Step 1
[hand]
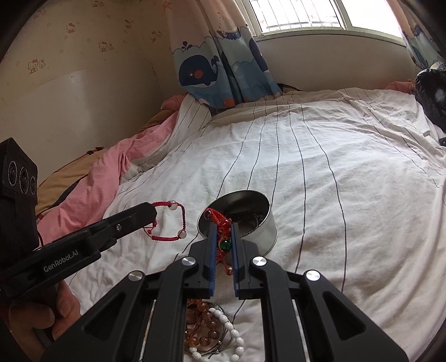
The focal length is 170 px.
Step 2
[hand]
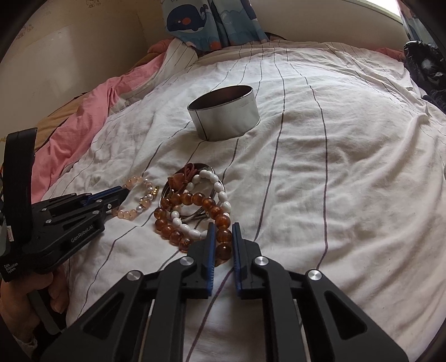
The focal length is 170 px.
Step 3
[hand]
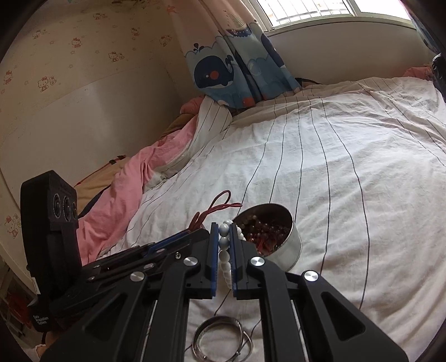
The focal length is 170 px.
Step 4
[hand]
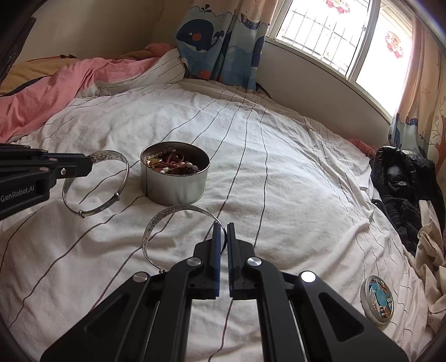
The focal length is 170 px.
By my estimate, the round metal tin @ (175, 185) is 19.7 cm from the camera.
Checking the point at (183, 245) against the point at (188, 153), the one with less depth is the point at (183, 245).
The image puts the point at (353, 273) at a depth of 17.9 cm.
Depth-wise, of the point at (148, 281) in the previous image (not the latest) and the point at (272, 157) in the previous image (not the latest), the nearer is the point at (148, 281) in the previous image (not the latest).
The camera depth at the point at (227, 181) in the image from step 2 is 16.6 cm.
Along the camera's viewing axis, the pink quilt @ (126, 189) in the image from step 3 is 43.9 cm out.
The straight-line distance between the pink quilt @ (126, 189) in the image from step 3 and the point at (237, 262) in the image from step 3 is 46.4 cm.
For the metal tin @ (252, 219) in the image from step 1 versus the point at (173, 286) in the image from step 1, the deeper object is the metal tin @ (252, 219) in the image from step 1.
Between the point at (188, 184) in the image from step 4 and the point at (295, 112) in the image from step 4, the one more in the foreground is the point at (188, 184) in the image from step 4.
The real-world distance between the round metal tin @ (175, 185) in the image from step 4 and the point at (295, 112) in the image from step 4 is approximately 87.2 cm.
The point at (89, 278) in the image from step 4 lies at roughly 10.3 cm from the camera.
